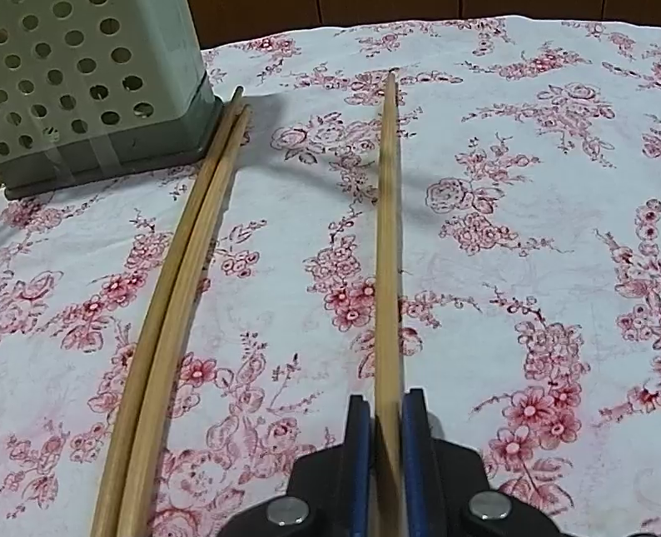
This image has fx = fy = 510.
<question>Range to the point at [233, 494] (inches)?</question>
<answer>4.9</answer>
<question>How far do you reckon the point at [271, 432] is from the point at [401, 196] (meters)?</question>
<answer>0.102</answer>
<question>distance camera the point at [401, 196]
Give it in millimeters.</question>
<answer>193</answer>
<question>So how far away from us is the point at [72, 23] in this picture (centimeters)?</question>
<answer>17.7</answer>
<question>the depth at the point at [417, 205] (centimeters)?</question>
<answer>18.8</answer>
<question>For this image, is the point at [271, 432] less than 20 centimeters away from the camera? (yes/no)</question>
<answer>yes</answer>
